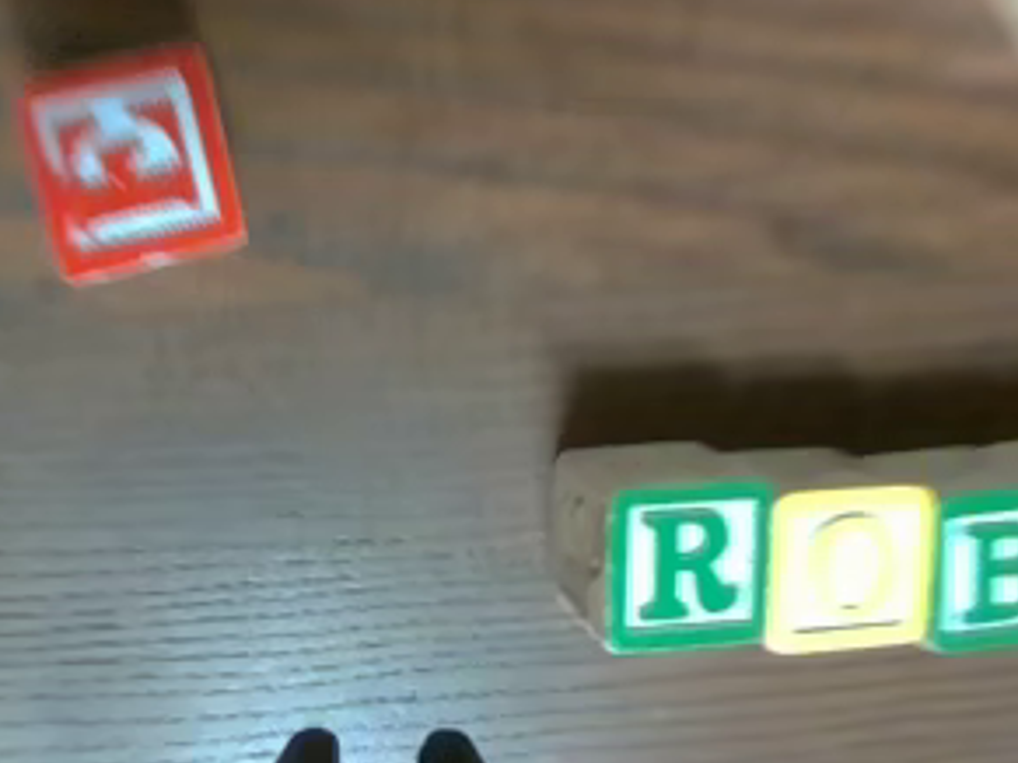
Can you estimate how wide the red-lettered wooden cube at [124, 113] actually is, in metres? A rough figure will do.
0.03 m
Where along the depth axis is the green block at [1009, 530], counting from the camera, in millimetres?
205 mm
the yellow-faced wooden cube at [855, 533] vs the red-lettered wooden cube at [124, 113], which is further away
the yellow-faced wooden cube
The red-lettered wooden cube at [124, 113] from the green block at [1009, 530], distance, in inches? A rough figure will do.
7 in
